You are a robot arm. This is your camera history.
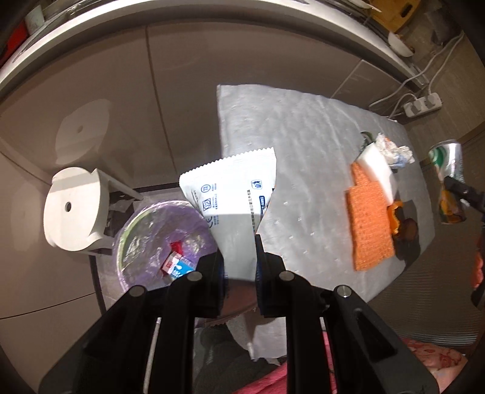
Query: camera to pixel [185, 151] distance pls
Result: 60 cm, roughly.
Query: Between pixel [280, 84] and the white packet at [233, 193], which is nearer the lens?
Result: the white packet at [233, 193]
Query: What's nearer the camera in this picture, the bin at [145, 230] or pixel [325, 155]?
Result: I'd say pixel [325, 155].
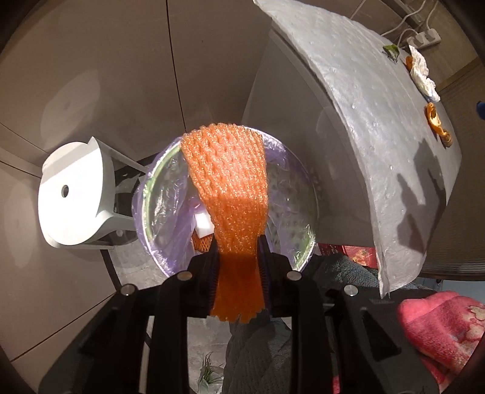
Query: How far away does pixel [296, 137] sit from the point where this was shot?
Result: The camera is 27 cm from pixel [296, 137].
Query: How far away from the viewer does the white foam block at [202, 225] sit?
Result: Maybe 42 cm.
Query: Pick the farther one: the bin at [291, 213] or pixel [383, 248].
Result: The more distant is the bin at [291, 213].
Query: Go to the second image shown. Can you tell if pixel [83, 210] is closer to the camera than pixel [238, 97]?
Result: Yep
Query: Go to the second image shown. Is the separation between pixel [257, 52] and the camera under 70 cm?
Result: Yep
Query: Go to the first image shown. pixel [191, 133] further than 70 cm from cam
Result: Nope
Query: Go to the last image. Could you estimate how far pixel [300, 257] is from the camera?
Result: 26 cm, roughly.
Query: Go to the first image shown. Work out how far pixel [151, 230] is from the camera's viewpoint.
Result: That's 36 cm.
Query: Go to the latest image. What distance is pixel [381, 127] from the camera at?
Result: Its depth is about 13 cm.
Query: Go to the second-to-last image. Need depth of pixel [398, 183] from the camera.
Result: Roughly 31 cm.
